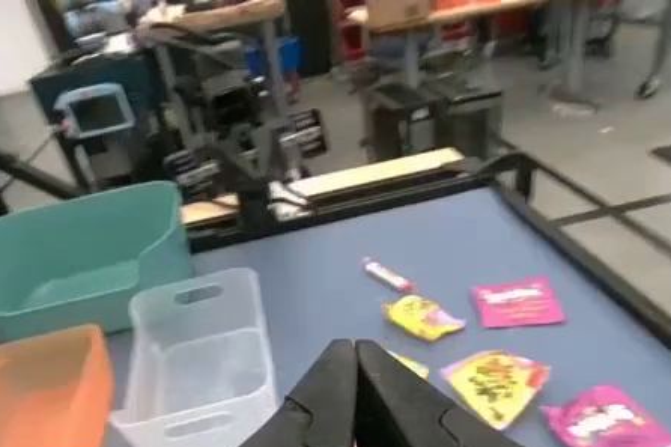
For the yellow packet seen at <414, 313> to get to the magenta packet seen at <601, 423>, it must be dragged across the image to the right.
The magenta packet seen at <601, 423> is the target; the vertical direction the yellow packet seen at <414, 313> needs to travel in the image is down.
